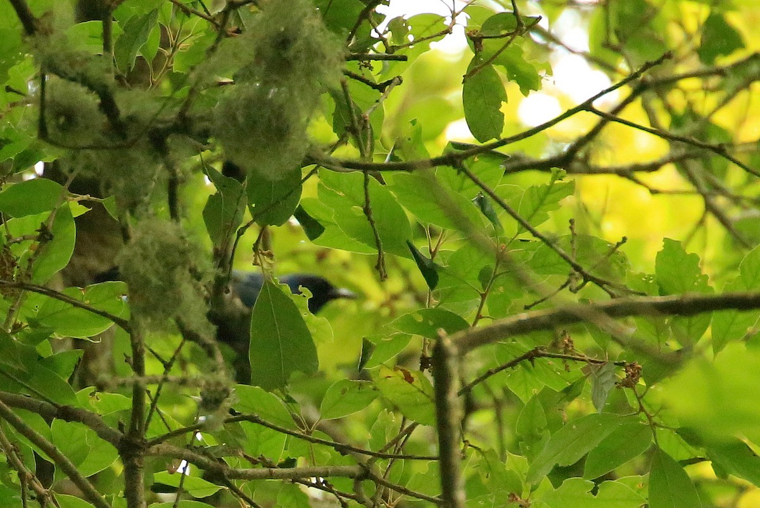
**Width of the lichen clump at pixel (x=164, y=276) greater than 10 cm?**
nope

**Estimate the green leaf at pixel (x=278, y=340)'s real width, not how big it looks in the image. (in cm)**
4.4 cm

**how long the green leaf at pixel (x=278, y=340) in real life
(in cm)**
7.6 cm

